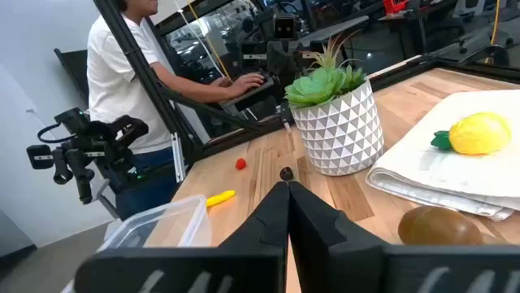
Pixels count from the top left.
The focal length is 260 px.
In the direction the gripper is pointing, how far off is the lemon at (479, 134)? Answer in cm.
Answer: about 18.2 cm
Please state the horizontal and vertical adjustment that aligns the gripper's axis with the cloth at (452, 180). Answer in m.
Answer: 0.201 m to the right, 0.085 m down
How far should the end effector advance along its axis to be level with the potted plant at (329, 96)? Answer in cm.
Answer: about 28.5 cm
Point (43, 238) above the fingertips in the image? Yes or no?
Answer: no
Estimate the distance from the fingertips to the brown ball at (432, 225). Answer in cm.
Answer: about 18.5 cm
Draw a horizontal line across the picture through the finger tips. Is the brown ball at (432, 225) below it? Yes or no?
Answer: yes
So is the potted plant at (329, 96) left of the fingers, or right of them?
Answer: right
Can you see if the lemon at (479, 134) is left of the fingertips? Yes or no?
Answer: no
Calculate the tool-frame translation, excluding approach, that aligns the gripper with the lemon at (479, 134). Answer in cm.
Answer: 22.8 cm to the right, 3.4 cm down
